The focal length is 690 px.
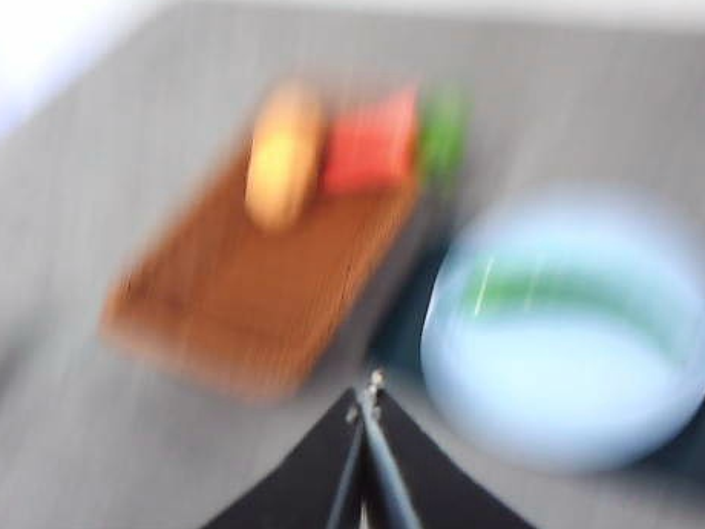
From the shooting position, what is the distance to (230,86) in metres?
0.828

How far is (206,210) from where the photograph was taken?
606 mm

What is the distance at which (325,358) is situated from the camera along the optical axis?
54.3 cm

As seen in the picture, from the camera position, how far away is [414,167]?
1.954ft

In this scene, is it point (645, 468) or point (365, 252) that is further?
point (365, 252)

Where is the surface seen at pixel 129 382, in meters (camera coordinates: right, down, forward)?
(-0.183, 0.097, 0.572)

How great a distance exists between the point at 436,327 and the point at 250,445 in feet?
0.532

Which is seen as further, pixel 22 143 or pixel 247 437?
pixel 22 143

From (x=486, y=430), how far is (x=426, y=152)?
0.791 ft

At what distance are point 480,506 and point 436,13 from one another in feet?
2.678

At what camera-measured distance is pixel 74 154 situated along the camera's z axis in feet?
2.660

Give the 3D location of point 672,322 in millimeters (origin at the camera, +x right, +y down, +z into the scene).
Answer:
(223, 41, 479)

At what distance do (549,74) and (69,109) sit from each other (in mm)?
582

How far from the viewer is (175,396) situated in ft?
1.810

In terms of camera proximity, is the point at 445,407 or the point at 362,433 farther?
the point at 445,407

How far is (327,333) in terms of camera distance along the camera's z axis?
19.10 inches

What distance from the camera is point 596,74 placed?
2.280 ft

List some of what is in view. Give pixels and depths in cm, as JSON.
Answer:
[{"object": "pepper", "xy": [560, 295], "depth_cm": 51.9}, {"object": "plate", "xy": [575, 328], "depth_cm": 50.3}]
